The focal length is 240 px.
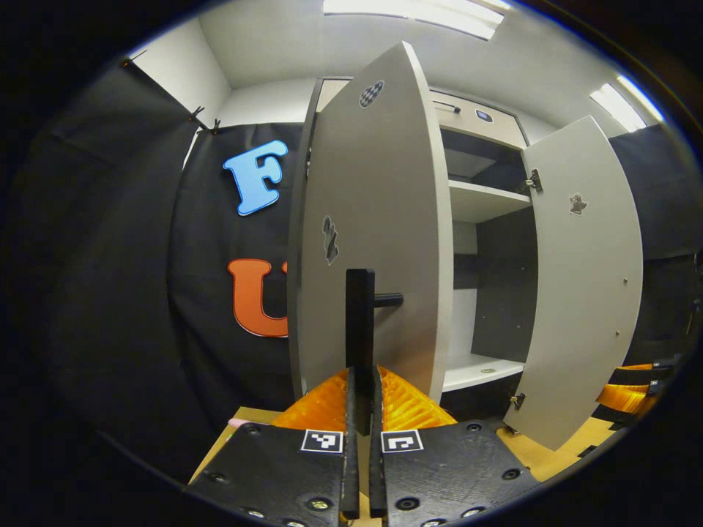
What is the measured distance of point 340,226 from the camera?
0.721 ft

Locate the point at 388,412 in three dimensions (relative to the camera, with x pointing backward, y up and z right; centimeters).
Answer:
(-8.1, -7.2, 1.5)

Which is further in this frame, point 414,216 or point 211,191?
point 211,191

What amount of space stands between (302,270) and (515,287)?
1.580ft

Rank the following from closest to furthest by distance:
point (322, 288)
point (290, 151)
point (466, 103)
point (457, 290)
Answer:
1. point (322, 288)
2. point (466, 103)
3. point (457, 290)
4. point (290, 151)

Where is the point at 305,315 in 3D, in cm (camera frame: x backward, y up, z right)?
(-29.1, -7.6, -6.0)

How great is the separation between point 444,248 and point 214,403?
947mm

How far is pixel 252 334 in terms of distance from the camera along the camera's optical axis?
26.92 inches

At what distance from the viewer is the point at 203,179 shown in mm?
685

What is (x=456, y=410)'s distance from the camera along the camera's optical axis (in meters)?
0.505

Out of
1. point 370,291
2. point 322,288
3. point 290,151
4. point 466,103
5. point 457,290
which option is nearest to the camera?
point 370,291

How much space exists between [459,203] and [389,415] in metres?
0.479

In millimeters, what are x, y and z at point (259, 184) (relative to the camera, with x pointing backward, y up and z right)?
(-755, 323, -334)

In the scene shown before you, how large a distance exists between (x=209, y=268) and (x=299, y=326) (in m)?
0.546

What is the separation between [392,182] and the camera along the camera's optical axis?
0.156 meters

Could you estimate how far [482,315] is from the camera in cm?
59.6

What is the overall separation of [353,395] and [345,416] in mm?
18

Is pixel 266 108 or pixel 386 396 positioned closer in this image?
pixel 386 396

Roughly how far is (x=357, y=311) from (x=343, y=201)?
0.441 feet

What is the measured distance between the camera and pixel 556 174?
0.942 feet

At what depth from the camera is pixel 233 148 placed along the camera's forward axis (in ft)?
2.422

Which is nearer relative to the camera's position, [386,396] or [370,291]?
[386,396]

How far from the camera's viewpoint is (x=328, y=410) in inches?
3.30
